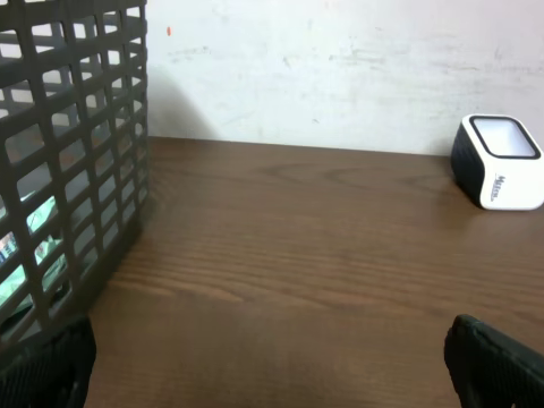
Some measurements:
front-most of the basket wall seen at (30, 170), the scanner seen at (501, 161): the basket wall
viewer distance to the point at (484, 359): 0.079 m
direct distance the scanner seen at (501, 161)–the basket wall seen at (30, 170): 0.485 m
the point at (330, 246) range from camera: 0.397 m
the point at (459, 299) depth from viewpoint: 0.338 m
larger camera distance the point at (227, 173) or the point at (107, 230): the point at (227, 173)
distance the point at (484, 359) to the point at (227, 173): 0.467 m
